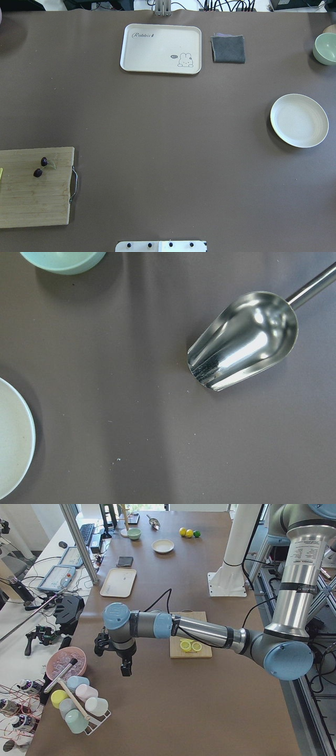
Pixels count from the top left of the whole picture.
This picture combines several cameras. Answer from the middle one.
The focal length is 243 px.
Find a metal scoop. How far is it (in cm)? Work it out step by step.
Location: (243, 338)
Opposite edges: (245, 294), (289, 351)
Span in pixels = sqrt((289 - 245)**2 + (351 - 294)**2) = 72 px
True span ~ 9.2 cm
Depth = focal length * true span / span in pixels = 243 * 9.2 / 72 = 31.0 cm
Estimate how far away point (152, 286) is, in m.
0.358
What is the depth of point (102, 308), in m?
0.364
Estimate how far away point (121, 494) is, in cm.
36.2
